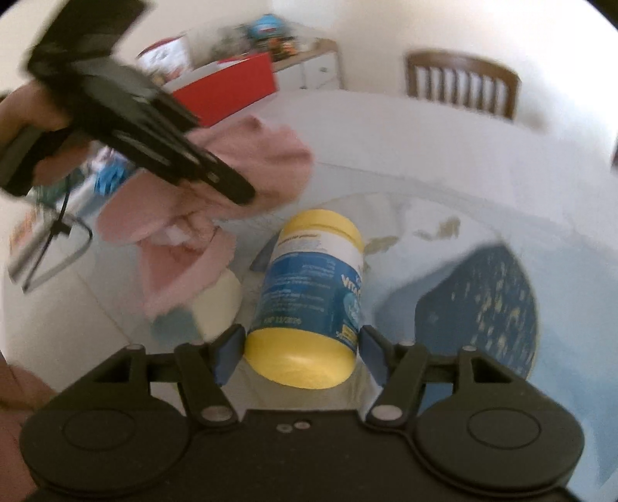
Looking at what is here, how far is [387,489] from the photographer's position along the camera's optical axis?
1.39 inches

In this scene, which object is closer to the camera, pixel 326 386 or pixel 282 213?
pixel 326 386

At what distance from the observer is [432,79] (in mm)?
871

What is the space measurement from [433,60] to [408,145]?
820 mm

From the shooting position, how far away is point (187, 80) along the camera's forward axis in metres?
0.58

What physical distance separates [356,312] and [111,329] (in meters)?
0.23

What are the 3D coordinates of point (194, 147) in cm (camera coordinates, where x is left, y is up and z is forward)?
(6.5, 7.1, 15.3)

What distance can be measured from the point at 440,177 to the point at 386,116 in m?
0.20

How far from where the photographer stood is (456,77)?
821 mm

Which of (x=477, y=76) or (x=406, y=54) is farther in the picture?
(x=406, y=54)

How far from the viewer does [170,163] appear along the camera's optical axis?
13.6 centimetres

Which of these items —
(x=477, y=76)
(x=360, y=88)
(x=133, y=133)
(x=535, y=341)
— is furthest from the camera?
(x=360, y=88)

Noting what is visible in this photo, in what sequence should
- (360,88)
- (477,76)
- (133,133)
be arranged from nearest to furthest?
1. (133,133)
2. (477,76)
3. (360,88)

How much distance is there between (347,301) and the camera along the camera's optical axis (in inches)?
5.45

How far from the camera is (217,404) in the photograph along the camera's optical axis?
5.9 centimetres

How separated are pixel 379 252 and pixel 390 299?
47 millimetres

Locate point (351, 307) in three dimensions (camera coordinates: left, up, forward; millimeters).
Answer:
(-23, -20, 139)

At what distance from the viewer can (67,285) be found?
28.8cm

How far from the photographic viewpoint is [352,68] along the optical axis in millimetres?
1029

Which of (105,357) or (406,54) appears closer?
(105,357)

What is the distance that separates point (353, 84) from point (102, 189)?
1.11 metres

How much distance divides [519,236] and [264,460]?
284 mm

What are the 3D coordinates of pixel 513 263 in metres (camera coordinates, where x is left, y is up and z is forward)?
(-0.182, 0.002, 0.202)
